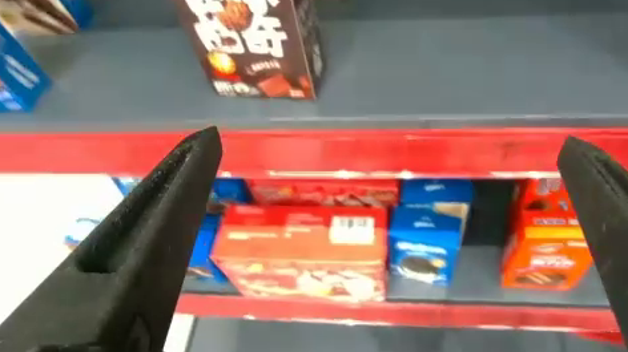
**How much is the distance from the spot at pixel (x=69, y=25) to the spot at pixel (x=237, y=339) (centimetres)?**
roughly 86.6 centimetres

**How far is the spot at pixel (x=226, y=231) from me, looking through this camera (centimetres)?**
roughly 63.4 centimetres

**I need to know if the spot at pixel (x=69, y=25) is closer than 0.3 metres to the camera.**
nope

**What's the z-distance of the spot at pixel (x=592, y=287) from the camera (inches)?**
roughly 25.0 inches

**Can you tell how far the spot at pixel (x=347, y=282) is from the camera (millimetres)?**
roughly 624 millimetres

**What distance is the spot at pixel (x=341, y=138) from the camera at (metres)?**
roughly 0.341 metres

